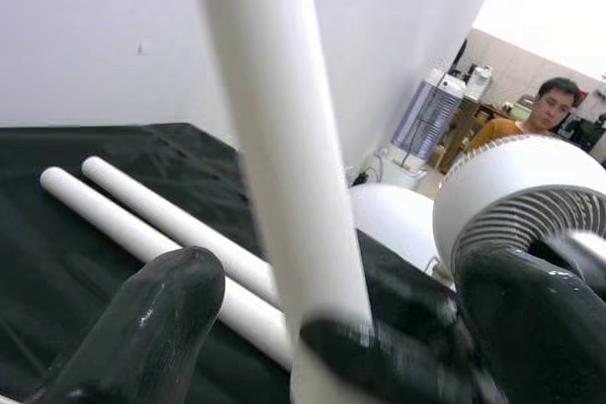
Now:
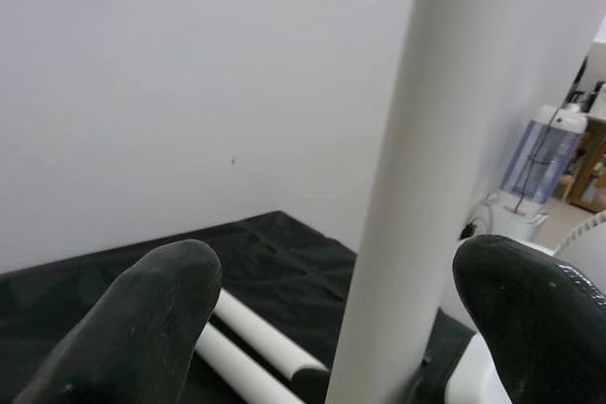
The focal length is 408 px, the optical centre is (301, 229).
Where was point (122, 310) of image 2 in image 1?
on the gripper
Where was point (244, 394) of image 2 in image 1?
hidden
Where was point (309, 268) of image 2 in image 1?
[223, 176]
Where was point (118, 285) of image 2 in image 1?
on the gripper
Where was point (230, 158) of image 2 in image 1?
[141, 46]
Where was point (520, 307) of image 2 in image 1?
on the gripper
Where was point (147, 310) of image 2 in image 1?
on the gripper
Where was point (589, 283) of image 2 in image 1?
on the gripper
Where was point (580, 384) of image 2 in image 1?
on the gripper
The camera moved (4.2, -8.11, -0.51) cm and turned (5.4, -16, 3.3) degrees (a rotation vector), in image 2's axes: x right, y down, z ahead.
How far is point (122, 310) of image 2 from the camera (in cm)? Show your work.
In image 1: it moves with the camera, so can't triangulate
Estimated depth: about 6.5 cm
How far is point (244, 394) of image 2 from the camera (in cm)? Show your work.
In image 1: hidden, so can't triangulate
Estimated depth: about 37.5 cm
